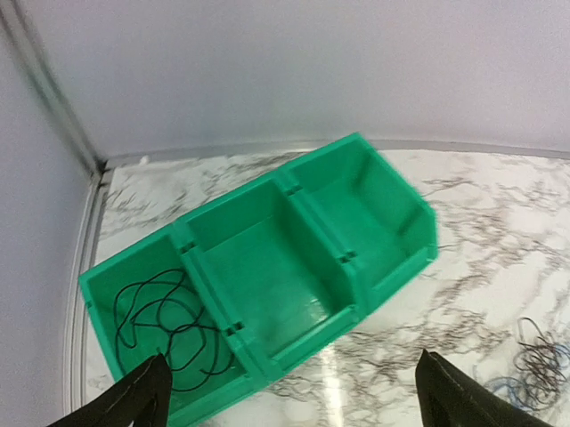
Prompt: What's the distance to the surface at (143, 387) from the camera position (centimetres)?
Response: 7.4 cm.

Prompt: I'd like the distance from the camera to the surface at (268, 243). (Unit: centimetres)
Response: Its depth is about 36.2 cm.

Prompt: Find the distance between the surface at (315, 197) and the camera. (Unit: centimetres)
Response: Roughly 39.8 cm from the viewpoint.

Prompt: What's the depth of the surface at (490, 80) in this frame (centimetres)?
Response: About 36.8 cm.

Prompt: For this image, determine the depth of the surface at (75, 58). (Unit: centimetres)
Response: 27.7 cm from the camera.

